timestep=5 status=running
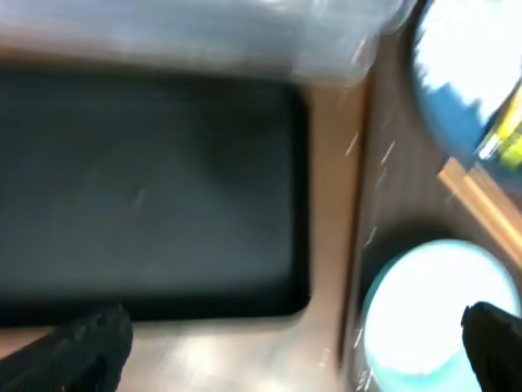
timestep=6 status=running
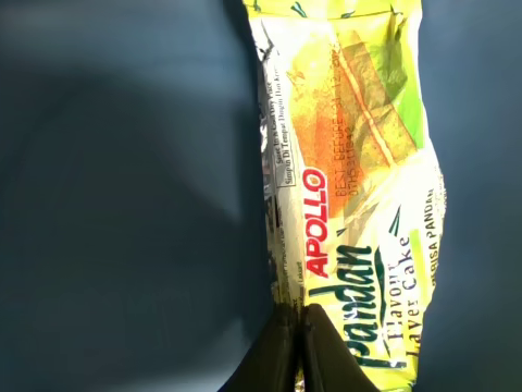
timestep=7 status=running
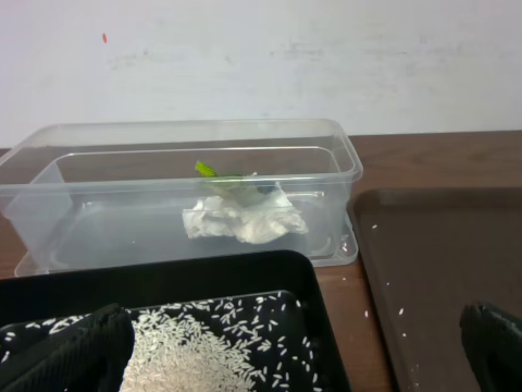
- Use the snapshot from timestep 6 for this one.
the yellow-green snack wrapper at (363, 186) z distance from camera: 95 mm
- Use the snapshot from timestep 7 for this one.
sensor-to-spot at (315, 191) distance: 302 mm
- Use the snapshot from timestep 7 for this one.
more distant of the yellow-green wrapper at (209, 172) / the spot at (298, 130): the spot at (298, 130)
